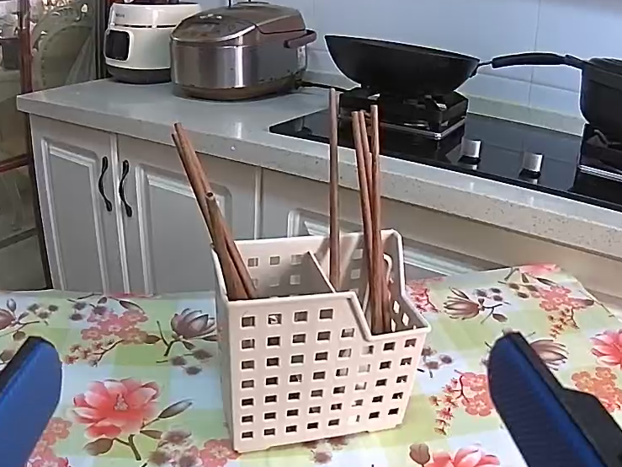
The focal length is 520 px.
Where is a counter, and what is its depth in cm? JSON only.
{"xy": [530, 215], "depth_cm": 62.4}
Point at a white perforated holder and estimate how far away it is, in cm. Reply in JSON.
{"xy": [324, 362], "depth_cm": 34.2}
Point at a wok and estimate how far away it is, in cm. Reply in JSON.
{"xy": [404, 63], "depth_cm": 86.2}
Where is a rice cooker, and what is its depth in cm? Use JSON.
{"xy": [240, 55], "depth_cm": 111.7}
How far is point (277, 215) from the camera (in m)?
0.888
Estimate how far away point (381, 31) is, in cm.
126.5
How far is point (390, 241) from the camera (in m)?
0.404
